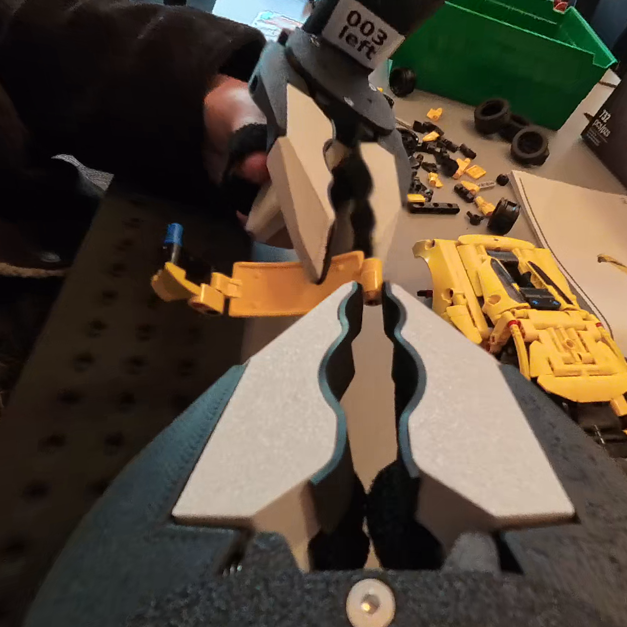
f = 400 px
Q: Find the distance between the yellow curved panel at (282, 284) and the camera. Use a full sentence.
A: The z-distance from the camera to the yellow curved panel at (282, 284) is 6.5 inches.
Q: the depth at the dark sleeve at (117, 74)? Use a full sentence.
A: The photo places the dark sleeve at (117, 74) at a depth of 10.8 inches.
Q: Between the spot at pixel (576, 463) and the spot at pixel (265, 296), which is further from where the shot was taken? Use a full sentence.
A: Out of the spot at pixel (265, 296) and the spot at pixel (576, 463), the one further from the camera is the spot at pixel (265, 296).
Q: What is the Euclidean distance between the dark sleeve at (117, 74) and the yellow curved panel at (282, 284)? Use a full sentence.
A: In the real scene, the dark sleeve at (117, 74) and the yellow curved panel at (282, 284) are separated by 8.0 inches, point to point.
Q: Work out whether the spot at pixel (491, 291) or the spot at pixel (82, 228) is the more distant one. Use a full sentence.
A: Seen from the camera, of the spot at pixel (491, 291) and the spot at pixel (82, 228) the further one is the spot at pixel (82, 228).
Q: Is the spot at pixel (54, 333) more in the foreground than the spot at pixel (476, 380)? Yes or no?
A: No
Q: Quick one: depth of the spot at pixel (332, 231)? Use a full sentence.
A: The photo places the spot at pixel (332, 231) at a depth of 6.5 inches.
